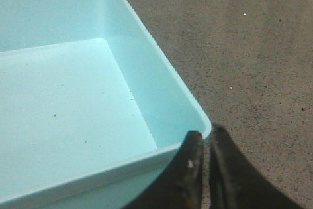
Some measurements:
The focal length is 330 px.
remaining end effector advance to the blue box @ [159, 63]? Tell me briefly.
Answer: 16.4 centimetres along the approach axis.
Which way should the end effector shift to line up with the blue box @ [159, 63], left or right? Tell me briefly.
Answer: Should be left.
